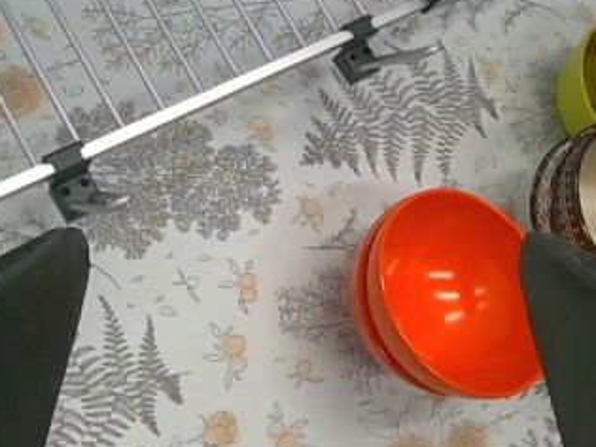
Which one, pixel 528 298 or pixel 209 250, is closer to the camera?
pixel 528 298

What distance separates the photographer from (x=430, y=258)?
431 millimetres

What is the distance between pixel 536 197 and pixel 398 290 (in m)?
0.100

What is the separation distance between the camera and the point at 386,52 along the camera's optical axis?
1.615 feet

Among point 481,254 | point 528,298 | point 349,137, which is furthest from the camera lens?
point 349,137

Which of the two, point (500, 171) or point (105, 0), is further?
point (500, 171)

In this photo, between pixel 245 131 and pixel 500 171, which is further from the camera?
pixel 500 171

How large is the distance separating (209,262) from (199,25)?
5.72 inches

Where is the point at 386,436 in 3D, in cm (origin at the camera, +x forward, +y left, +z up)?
(43.8, -5.1, -12.2)

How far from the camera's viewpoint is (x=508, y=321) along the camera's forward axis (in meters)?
0.422

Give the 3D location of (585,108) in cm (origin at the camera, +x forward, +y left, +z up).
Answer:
(48.5, -19.1, 7.6)

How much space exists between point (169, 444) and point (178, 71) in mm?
208

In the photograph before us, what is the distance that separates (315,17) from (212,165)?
0.126 meters

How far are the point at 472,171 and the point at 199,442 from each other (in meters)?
0.246

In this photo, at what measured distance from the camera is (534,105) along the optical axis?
0.530 m

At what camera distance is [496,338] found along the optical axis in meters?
0.423

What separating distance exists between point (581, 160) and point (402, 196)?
11.3 cm

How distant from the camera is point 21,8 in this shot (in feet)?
1.347

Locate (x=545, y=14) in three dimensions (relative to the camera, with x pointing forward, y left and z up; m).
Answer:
(0.554, -0.190, 0.160)

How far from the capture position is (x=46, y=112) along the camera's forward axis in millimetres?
404

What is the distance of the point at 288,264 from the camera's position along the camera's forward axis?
0.438m

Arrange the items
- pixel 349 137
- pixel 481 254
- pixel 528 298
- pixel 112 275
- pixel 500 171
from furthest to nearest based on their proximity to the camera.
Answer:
pixel 500 171
pixel 349 137
pixel 481 254
pixel 112 275
pixel 528 298

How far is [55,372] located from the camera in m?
0.138
